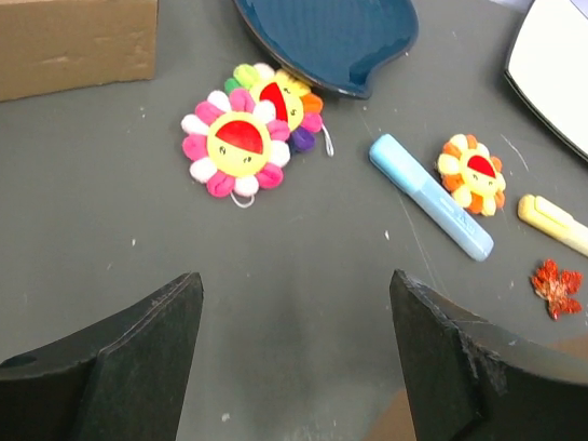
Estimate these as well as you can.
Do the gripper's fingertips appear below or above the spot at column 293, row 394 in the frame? above
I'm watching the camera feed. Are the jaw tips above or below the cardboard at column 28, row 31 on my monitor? below
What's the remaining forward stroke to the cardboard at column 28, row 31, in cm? 12.5 centimetres
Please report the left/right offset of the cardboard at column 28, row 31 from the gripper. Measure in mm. left by 133 millimetres
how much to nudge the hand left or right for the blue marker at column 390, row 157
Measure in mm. right by 69 millimetres
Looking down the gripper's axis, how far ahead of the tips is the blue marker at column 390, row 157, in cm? 15.4 centimetres
